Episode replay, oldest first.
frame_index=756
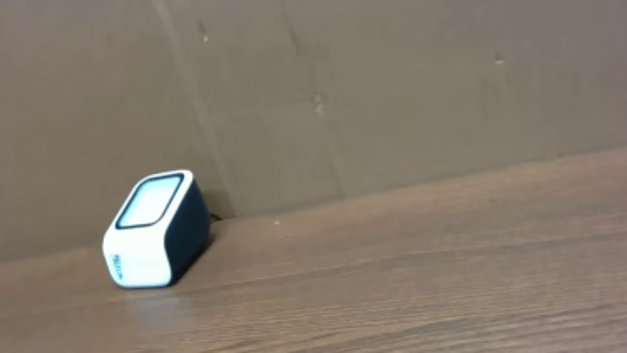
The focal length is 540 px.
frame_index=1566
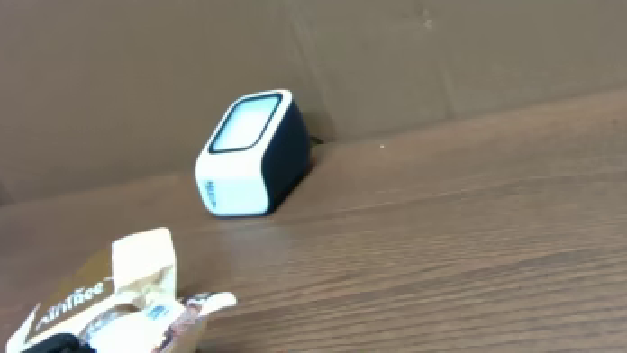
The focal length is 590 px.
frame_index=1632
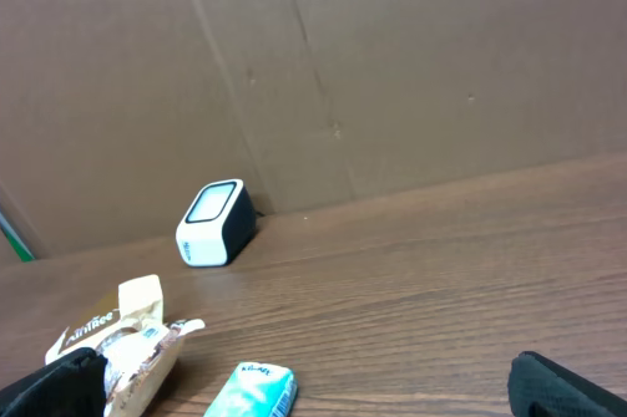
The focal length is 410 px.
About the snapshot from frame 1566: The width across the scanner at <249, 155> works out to 140 mm.
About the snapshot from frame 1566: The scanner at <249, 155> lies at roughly 576 mm from the camera.
